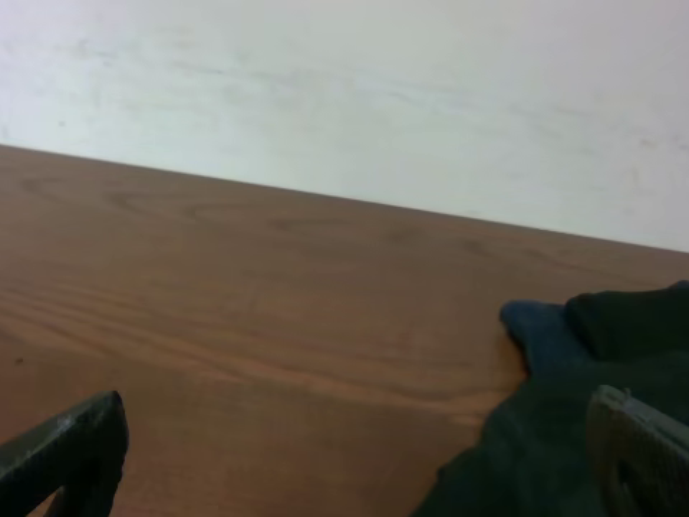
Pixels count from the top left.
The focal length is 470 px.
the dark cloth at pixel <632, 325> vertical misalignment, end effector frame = Down 12.2 cm
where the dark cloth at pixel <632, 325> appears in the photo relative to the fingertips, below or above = Above
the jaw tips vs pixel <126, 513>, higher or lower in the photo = Higher
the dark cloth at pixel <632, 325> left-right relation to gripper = Right
